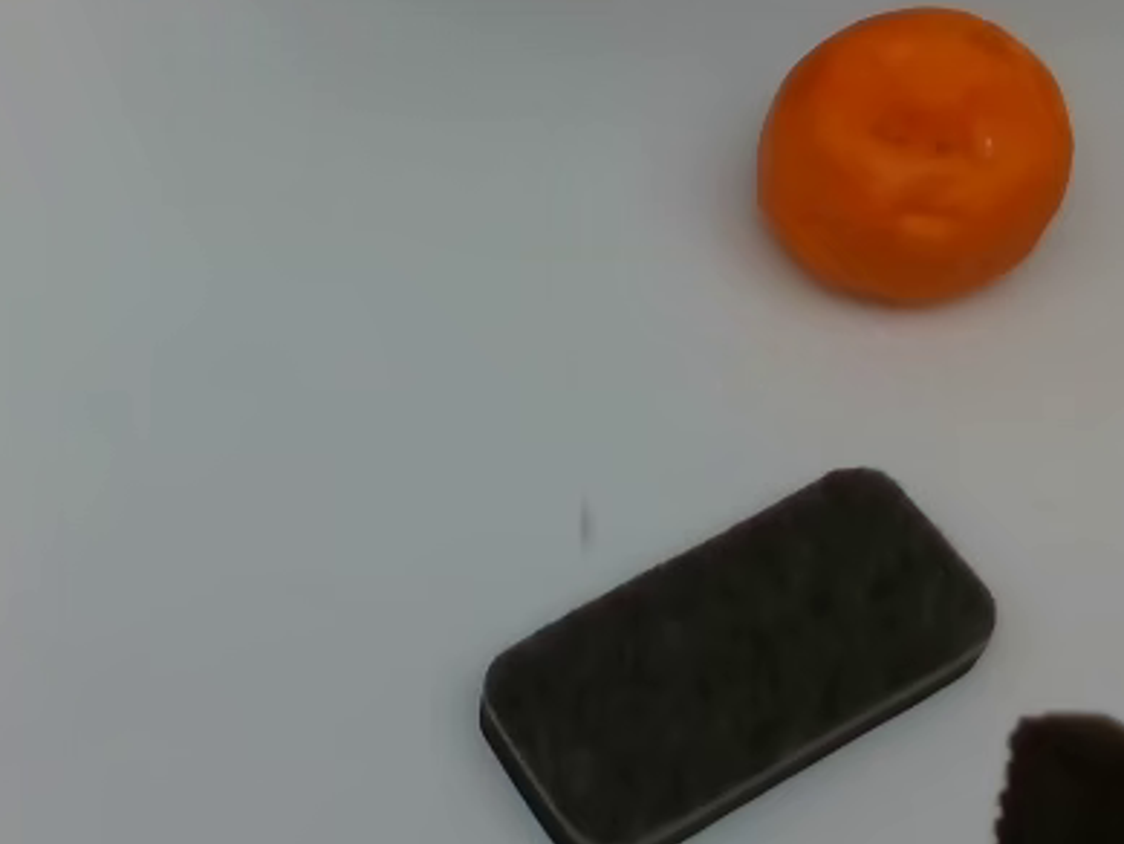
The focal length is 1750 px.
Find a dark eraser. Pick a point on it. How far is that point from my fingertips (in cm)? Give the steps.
Where the fingertips would meet: at (398, 783), depth ≈ 12.4 cm
Dark eraser: at (741, 663), depth ≈ 37.9 cm
Forward = object depth − fingertip depth = 37.9 − 12.4 = 25.5 cm
Right of the fingertips ≈ 8.1 cm
Down from the fingertips ≈ 3.6 cm
Straight-line distance = √(forward² + right² + down²) = √(25.5² + 8.1² + 3.6²) = 27.0 cm
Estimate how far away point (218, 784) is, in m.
0.380
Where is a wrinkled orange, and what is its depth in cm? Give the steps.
Location: (914, 157)
Edges: (758, 158), (1073, 158)
Span in the image = 1073 − 758 = 315 px
True span ≈ 7.4 cm
Distance from the camera = focal length × true span ÷ span in the image = 1750 × 7.4 ÷ 315 = 41.1 cm
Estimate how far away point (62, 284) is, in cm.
45.5
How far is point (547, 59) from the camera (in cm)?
50.1
